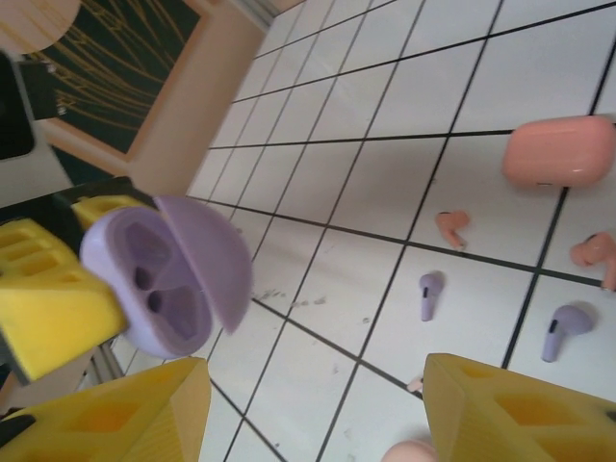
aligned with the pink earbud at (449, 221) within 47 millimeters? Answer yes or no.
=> no
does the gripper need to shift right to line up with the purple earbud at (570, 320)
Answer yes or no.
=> yes
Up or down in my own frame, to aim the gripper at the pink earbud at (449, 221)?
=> down
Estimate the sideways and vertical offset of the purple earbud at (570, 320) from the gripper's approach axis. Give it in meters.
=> right: 0.139 meters, down: 0.059 meters
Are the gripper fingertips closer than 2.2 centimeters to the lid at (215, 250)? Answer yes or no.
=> no
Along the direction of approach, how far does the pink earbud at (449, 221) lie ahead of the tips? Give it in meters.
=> 0.181 meters
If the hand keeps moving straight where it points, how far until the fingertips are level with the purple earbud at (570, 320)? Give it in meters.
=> 0.094 meters
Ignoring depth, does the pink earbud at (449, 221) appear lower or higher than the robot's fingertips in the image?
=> higher
